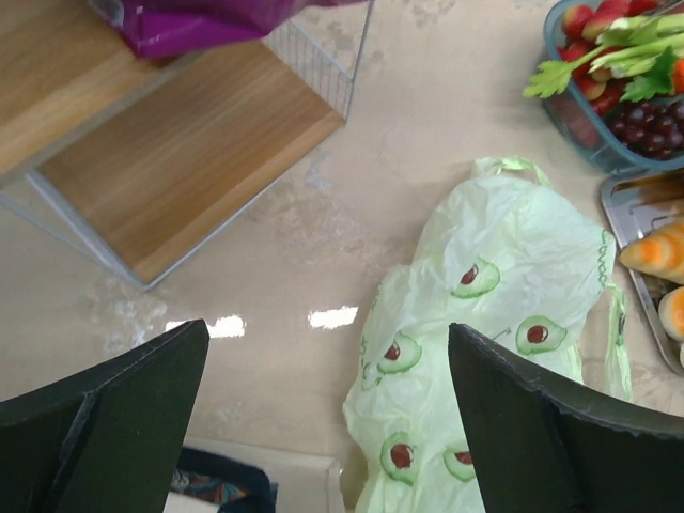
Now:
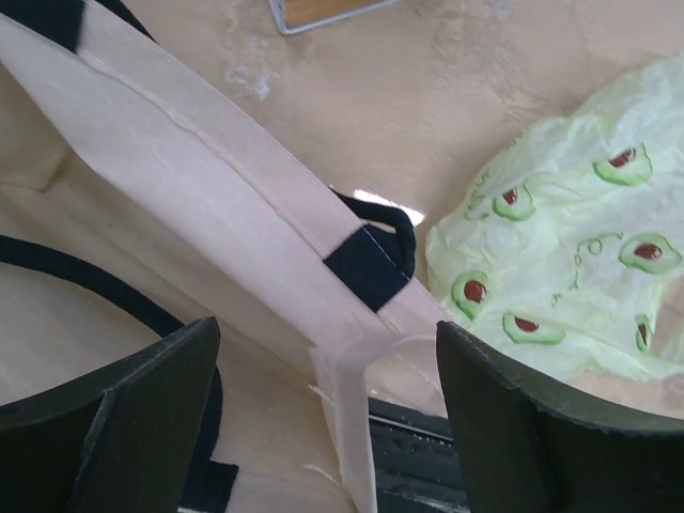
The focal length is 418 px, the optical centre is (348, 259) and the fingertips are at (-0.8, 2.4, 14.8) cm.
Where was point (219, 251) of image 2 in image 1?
out of view
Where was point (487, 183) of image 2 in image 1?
[367, 350]
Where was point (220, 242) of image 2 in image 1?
out of view
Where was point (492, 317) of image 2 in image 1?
[434, 464]
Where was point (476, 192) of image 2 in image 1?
[363, 361]
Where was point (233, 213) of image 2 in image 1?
out of view
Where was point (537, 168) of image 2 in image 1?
[398, 325]
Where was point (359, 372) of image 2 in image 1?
out of view
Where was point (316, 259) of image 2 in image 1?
out of view
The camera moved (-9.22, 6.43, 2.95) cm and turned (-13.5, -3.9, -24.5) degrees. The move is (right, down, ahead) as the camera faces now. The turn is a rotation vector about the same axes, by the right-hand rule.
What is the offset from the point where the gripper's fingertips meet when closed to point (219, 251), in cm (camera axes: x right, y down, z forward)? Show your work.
In image 1: out of view, so can't triangulate
Depth by eye ≈ 20.6 cm
Right of the camera = (x − centre x) × depth / focal length = (219 − 348) × 20.6 / 418 = -6.4 cm
Down from the camera = (y − centre y) × depth / focal length = (251 − 259) × 20.6 / 418 = -0.4 cm
Offset = (right, down, depth) − fingertips = (-6.4, -0.4, 20.6) − (-0.8, 2.4, 14.8) = (-5.6, -2.8, 5.8) cm
Would the fingertips close on that exact spot? no
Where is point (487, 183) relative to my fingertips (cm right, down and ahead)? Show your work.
In image 1: (367, 350)
Lens distortion: small
Without the rotation = (367, 350) rotated by (13.5, 3.9, 24.5) degrees = (376, 259)
Disparity in x = 376 − 487 = -111 px
Pixels from centre = 376 − 348 = 28 px
Depth = (focal length × move right − pixels from centre × move ahead) / disparity = (418 × (-9.22) − 28 × 2.95) / (-111) = (-3853.96 − 82.6) / (-111) = -3936.56 / (-111) = 35.5 cm
Right of the camera = (x − centre x) × depth / focal length = (487 − 348) × 35.5 / 418 = 11.8 cm
Down from the camera = (y − centre y) × depth / focal length = (183 − 259) × 35.5 / 418 = -6.5 cm
Offset = (right, down, depth) − fingertips = (11.8, -6.5, 35.5) − (-0.8, 2.4, 14.8) = (12.6, -8.9, 20.7) cm
Would the fingertips close on that exact spot? no
